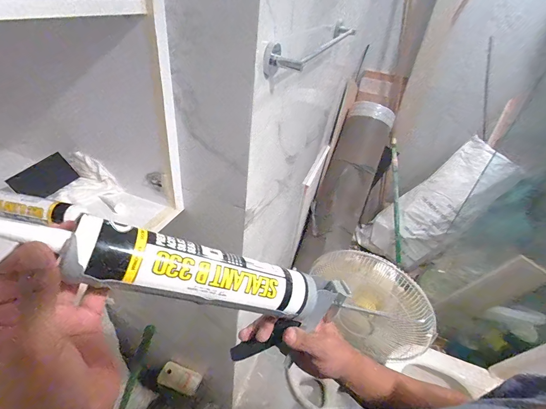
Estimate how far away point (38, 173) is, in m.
0.653
